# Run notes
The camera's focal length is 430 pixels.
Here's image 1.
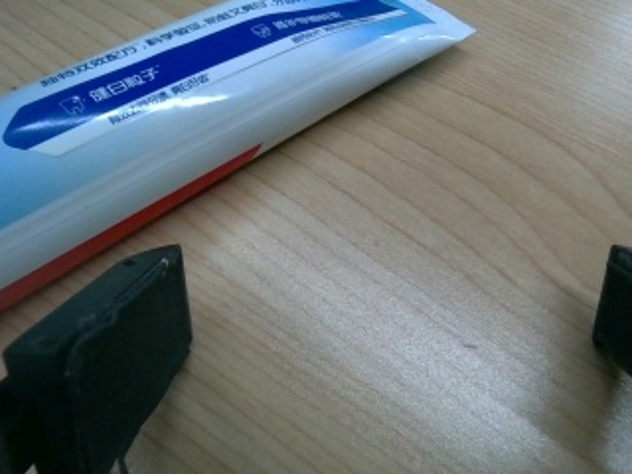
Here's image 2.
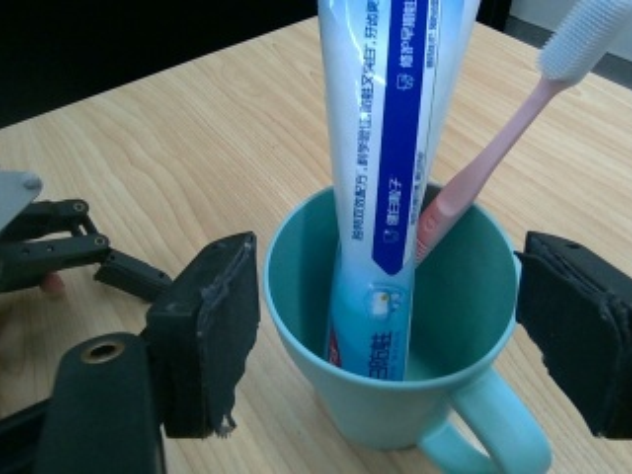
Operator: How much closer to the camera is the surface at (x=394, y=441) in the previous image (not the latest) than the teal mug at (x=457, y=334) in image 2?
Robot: 4.1 inches
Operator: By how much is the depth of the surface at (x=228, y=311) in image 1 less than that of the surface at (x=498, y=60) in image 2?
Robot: 11.7 inches
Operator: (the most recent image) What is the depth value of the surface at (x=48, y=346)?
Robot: 10.0 inches
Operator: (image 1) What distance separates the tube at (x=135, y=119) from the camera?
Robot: 3.8 inches
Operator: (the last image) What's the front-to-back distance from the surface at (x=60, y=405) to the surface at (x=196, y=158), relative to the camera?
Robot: 11.5 inches
